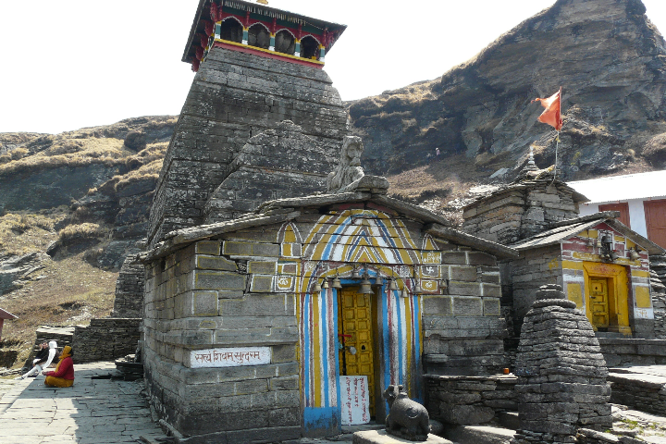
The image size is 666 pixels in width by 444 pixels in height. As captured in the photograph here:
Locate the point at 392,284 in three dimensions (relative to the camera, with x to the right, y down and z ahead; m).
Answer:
(1.01, 1.05, 8.27)

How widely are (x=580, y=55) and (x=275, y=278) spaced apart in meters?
42.5

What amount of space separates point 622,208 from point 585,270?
13.1m

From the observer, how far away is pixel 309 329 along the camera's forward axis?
765 centimetres

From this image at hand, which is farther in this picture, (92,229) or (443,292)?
(92,229)

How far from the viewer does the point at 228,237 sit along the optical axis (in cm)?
727

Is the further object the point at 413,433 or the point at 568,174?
the point at 568,174

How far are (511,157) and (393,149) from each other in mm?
13018

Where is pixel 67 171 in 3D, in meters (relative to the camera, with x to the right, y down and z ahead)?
(-24.10, -4.57, 44.50)

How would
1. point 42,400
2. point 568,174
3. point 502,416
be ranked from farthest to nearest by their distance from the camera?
point 568,174 → point 42,400 → point 502,416

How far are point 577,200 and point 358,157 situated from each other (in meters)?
8.06

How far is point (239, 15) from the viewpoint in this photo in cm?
1430

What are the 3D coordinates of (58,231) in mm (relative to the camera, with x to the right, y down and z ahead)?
(-22166, 785, 39688)

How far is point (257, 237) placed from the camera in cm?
750

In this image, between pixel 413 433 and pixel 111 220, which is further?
pixel 111 220

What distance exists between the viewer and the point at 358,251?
8180 millimetres

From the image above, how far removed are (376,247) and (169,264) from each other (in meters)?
3.55

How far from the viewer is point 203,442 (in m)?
6.57

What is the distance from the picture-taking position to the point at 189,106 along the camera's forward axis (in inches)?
478

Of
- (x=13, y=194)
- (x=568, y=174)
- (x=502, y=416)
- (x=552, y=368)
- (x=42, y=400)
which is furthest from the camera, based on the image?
(x=13, y=194)

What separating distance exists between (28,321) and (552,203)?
25453mm

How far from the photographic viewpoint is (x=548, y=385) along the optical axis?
20.0 ft

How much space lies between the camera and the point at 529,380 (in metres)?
6.41
